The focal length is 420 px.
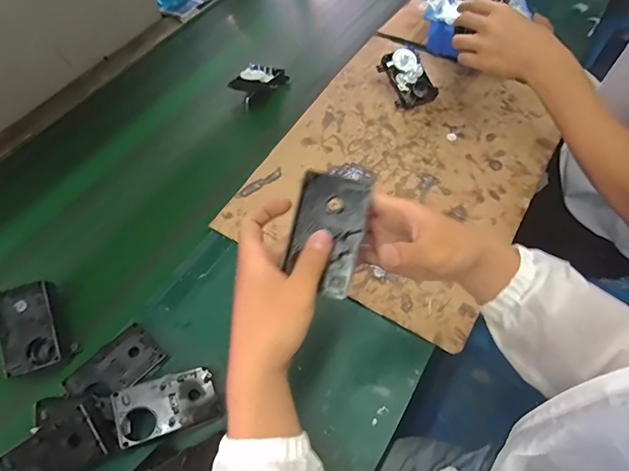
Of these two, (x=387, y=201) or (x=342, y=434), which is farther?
(x=342, y=434)

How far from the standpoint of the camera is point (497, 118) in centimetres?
70.5

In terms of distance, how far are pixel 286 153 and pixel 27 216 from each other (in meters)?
0.492

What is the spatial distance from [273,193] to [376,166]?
165 mm

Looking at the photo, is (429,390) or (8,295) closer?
(8,295)

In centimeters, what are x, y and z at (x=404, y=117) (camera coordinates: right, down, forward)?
(15.4, -20.0, 71.5)

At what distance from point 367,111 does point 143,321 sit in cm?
48.4

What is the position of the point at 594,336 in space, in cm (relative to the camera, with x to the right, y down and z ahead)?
(26.7, 9.7, 39.7)

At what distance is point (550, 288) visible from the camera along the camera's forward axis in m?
0.392

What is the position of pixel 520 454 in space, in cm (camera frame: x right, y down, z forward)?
(16.7, 17.7, 33.9)

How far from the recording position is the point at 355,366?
507 mm

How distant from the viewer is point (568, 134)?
1.859 ft

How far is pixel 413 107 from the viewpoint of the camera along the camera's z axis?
2.373 ft

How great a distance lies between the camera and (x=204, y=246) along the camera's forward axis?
1.965ft

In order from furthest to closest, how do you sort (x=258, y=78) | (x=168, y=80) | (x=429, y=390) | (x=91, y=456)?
(x=429, y=390) > (x=168, y=80) > (x=258, y=78) > (x=91, y=456)

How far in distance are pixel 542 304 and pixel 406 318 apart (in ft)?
0.548

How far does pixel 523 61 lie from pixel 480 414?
88.1 centimetres

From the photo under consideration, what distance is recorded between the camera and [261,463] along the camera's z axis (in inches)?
12.00

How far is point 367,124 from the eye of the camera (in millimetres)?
709

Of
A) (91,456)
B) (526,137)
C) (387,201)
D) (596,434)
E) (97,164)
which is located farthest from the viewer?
(97,164)

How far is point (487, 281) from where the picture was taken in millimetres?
409

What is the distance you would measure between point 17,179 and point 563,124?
34.90 inches

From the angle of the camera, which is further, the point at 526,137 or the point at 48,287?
the point at 526,137
